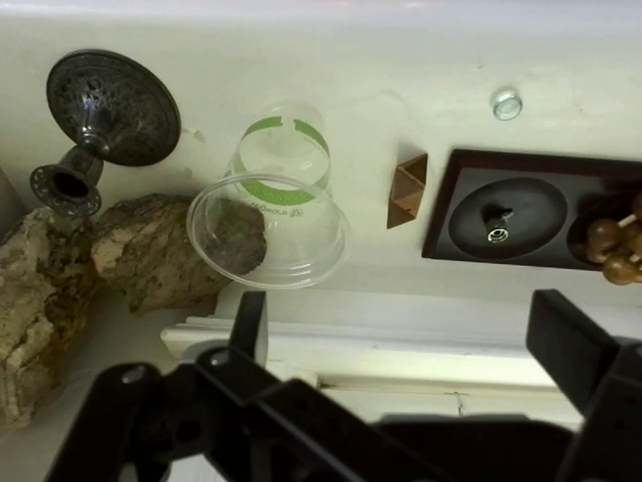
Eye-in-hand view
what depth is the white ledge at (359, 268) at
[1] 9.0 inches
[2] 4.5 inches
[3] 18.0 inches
[3]
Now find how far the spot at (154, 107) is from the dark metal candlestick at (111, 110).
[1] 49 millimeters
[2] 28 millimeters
[2]
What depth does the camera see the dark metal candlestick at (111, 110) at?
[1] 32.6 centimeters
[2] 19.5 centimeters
[1]
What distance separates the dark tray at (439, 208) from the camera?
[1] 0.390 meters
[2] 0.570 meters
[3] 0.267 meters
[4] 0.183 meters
[1]
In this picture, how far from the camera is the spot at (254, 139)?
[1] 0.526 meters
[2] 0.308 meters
[2]
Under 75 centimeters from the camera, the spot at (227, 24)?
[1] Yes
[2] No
[1]
